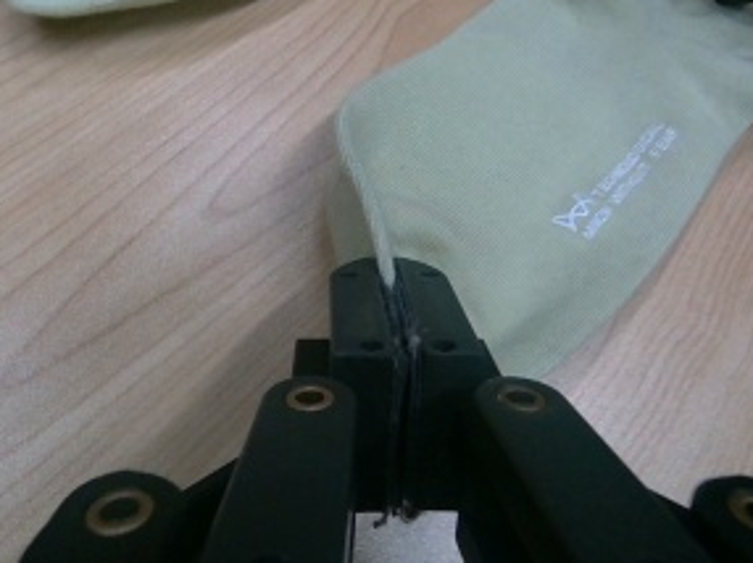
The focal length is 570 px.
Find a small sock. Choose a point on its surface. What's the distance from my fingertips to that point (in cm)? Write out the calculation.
Where the fingertips would meet: at (378, 327), depth ≈ 11.4 cm
Small sock: at (535, 143), depth ≈ 13.6 cm
Forward = object depth − fingertip depth = 13.6 − 11.4 = 2.2 cm
Right of the fingertips ≈ 3.9 cm
Down from the fingertips ≈ -4.2 cm
Distance = √(forward² + right² + down²) = √(2.2² + 3.9² + (-4.2)²) = 6.1 cm
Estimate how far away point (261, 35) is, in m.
0.143
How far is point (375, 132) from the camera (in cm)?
12.1
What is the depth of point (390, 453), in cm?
7.8
